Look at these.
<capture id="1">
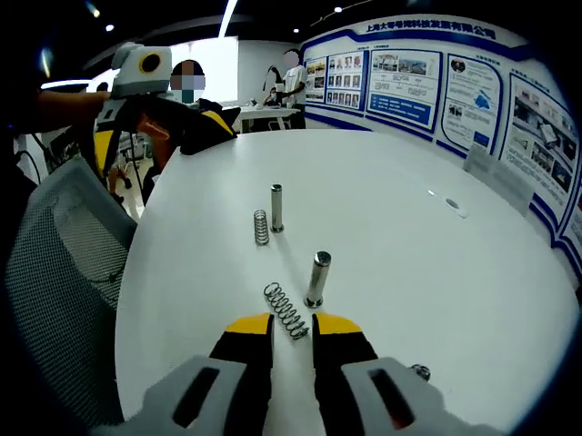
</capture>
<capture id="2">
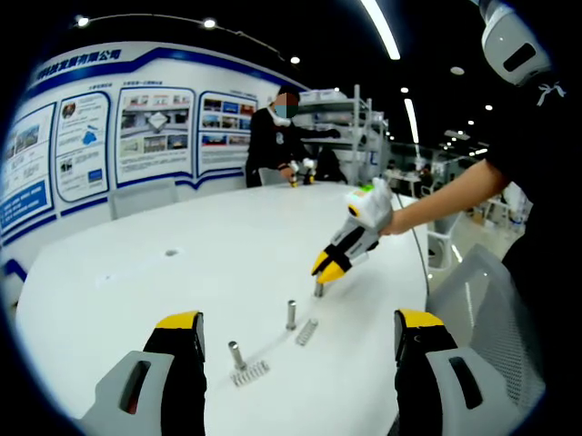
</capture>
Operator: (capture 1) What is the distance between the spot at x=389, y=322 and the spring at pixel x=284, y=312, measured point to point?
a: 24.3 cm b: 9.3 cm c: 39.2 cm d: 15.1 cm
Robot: b
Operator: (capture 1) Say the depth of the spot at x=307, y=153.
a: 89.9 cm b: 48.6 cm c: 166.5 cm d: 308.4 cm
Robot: b
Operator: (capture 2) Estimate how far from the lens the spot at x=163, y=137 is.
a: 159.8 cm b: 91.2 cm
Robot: a
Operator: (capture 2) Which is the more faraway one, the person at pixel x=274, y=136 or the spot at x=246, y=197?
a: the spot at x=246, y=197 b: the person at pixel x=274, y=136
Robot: b
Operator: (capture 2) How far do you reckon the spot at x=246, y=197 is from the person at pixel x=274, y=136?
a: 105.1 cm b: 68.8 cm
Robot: b
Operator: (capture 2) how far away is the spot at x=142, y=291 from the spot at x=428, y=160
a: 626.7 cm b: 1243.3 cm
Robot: a
